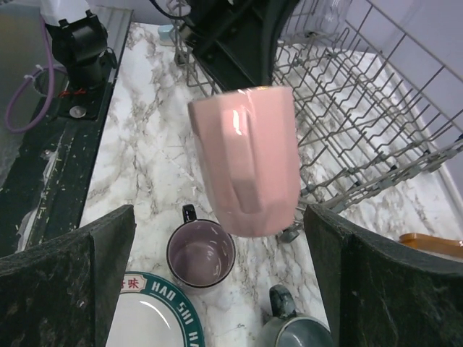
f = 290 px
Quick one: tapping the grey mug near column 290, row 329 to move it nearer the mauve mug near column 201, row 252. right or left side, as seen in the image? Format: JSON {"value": "right"}
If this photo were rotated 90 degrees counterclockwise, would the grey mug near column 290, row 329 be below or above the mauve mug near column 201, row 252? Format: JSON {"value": "above"}
